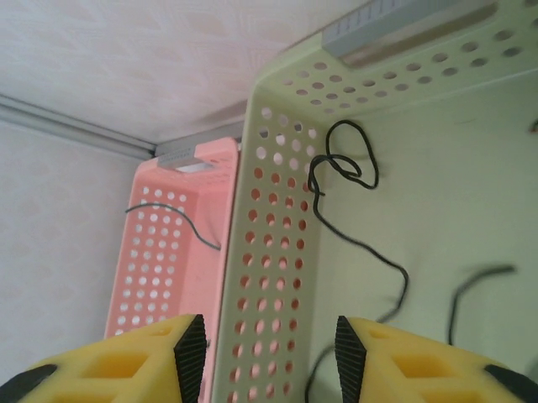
How much reach is still needed along the approach axis to get level with the pink basket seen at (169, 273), in centimeters? Roughly is fine. Tell me briefly. The pink basket: 25cm.
If I wanted my jaws lined up with the pink basket, how far would I slide sideways, in centimeters? Roughly is fine. Tell me briefly. Estimate: 12cm left.
